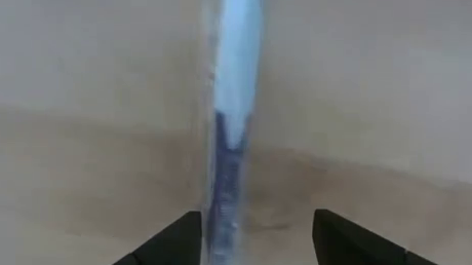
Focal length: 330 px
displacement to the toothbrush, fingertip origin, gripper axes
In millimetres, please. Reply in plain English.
7mm to the left, 58mm up and 18mm forward to reach the toothbrush.
